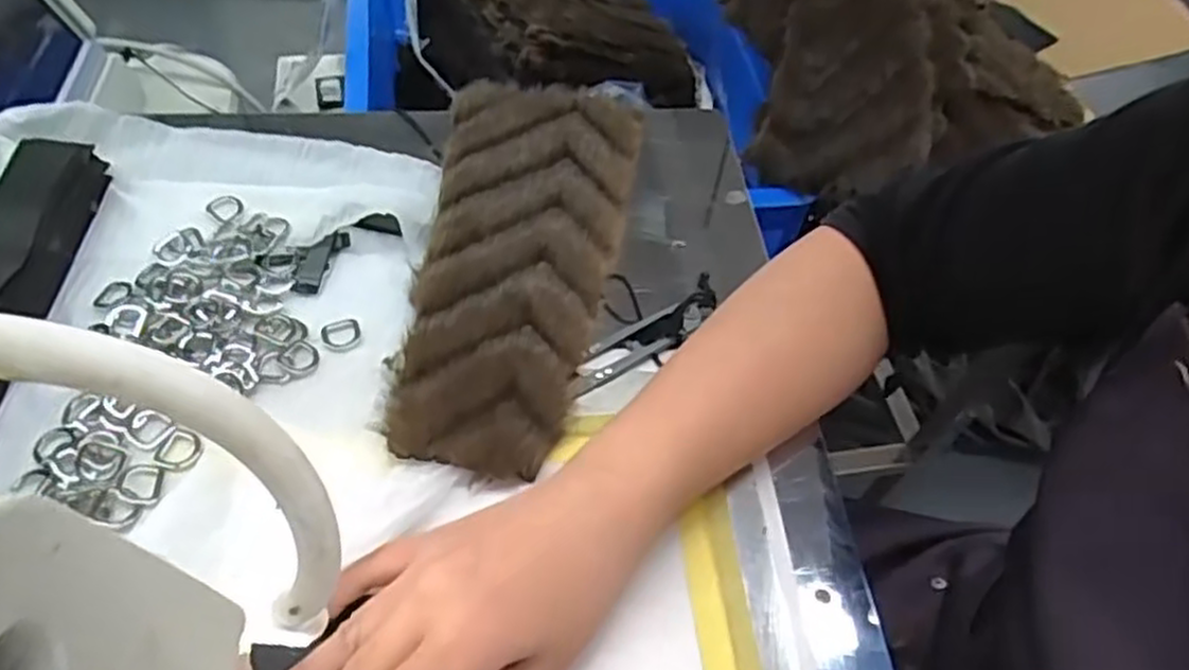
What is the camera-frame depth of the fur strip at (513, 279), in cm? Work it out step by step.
Edge pixels: (556, 86), (470, 472)
True size across the view ≈ 21.7 cm
Size in pixels = √((556 - 470)² + (472 - 86)²) = 395 px
Focal length ≈ 790 px
Distance = focal length · true size / size in pixels = 790 · 21.7 / 395 = 43.4 cm
